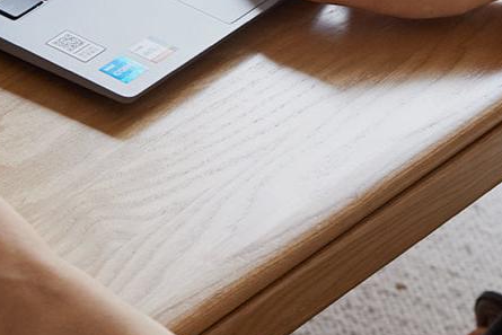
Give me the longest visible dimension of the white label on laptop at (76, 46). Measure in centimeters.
2.8 centimeters

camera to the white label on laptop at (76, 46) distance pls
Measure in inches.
41.2 inches

